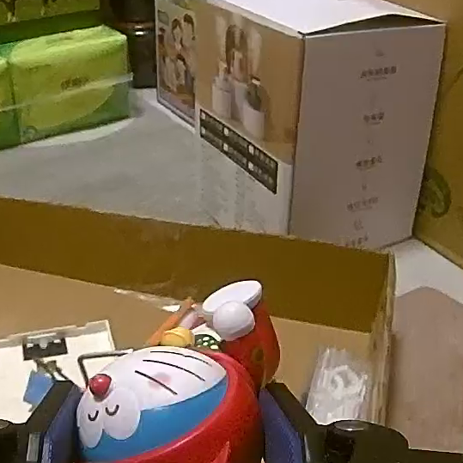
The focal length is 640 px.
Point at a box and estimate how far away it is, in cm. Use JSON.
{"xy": [316, 81], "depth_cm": 37.9}
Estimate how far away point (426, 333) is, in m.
0.406
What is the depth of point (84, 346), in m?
0.397
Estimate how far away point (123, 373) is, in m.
0.126
